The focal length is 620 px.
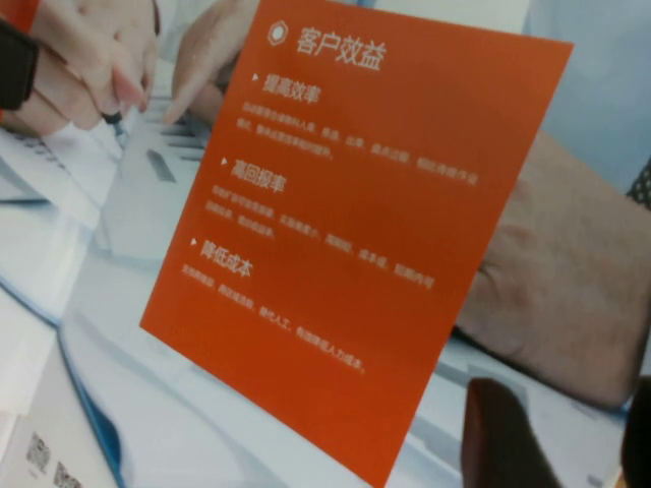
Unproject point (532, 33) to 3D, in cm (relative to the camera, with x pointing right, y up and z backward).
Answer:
(5.7, 6.1, -16.9)

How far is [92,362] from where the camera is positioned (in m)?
0.25

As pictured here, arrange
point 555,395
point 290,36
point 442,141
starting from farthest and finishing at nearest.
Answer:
point 290,36, point 442,141, point 555,395

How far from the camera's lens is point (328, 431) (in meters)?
0.19

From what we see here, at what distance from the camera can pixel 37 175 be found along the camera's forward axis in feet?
0.85

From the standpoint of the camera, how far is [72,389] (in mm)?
254

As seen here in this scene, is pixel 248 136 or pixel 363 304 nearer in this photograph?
pixel 363 304

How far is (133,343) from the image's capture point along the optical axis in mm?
235

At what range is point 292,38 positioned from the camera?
0.696 ft

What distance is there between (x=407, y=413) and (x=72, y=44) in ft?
0.63

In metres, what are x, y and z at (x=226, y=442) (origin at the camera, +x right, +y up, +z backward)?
(-0.032, -0.061, -0.205)

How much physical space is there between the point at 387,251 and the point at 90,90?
148 millimetres

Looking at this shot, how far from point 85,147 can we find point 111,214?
2.9cm

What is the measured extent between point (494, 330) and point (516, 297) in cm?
1.0

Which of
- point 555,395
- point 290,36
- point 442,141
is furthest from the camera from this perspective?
point 290,36

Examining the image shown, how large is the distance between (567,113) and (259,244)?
10.3 centimetres

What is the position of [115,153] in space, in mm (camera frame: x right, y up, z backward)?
(-88, 45, -262)

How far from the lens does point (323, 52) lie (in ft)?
0.67

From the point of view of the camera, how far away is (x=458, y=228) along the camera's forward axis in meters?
0.17

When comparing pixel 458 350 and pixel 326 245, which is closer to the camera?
pixel 458 350

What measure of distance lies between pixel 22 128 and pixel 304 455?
0.17 m

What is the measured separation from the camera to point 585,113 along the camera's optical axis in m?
0.16

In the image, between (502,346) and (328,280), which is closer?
(502,346)
